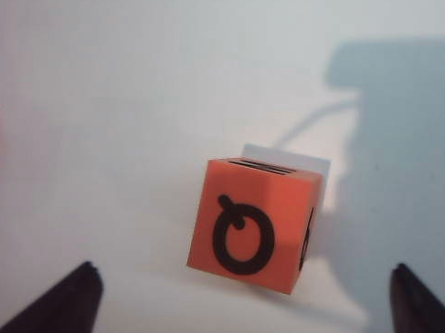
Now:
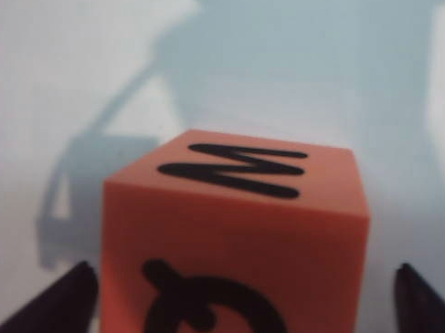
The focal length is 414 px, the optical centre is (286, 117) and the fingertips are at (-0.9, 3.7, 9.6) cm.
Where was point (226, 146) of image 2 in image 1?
[259, 163]
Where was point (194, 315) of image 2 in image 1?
[236, 221]
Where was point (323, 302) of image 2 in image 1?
[291, 217]
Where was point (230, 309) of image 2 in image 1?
[251, 219]
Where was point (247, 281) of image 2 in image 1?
[259, 204]
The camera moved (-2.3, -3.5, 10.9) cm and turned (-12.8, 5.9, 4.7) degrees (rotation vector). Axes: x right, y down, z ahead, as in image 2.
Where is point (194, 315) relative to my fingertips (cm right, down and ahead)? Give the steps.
Match in image 1: (236, 221)
Lens distortion: small
With the camera's turn undone = (236, 221) rotated by (12.8, -5.9, -4.7) degrees = (199, 133)
Shift in y = 133 − 315 = -182 px
Pixels from centre = 133 − 117 = 16 px
Depth = (focal length × move down − pixels from centre × move ahead) / shift = (414 × (-3.5) − 16 × 10.9) / (-182) = (-1449 − 174.4) / (-182) = -1623.4 / (-182) = 8.9 cm
Right of the camera = (x − centre x) × depth / focal length = (194 − 286) × 8.9 / 414 = -2.0 cm
Down from the camera = (y − centre y) × depth / focal length = (315 − 117) × 8.9 / 414 = 4.3 cm
Offset = (right, down, depth) − fingertips = (-2.0, 4.3, 8.9) − (-0.9, 3.7, 9.6) = (-1.1, 0.6, -0.7) cm
Would closing now pinch that exact spot? yes
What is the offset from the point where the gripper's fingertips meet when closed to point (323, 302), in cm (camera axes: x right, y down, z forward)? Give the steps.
Match in image 1: (291, 217)
Lens distortion: small
With the camera's turn undone = (291, 217) rotated by (12.8, -5.9, -4.7) degrees = (253, 124)
Shift in y = 124 − 302 = -178 px
Pixels from centre = 124 − 117 = 7 px
Depth = (focal length × move down − pixels from centre × move ahead) / shift = (414 × (-3.5) − 7 × 10.9) / (-178) = (-1449 − 76.3) / (-178) = -1525.3 / (-178) = 8.6 cm
Right of the camera = (x − centre x) × depth / focal length = (323 − 286) × 8.6 / 414 = 0.8 cm
Down from the camera = (y − centre y) × depth / focal length = (302 − 117) × 8.6 / 414 = 3.8 cm
Offset = (right, down, depth) − fingertips = (0.8, 3.8, 8.6) − (-0.9, 3.7, 9.6) = (1.7, 0.1, -1.0) cm
Would closing now pinch that exact spot? yes
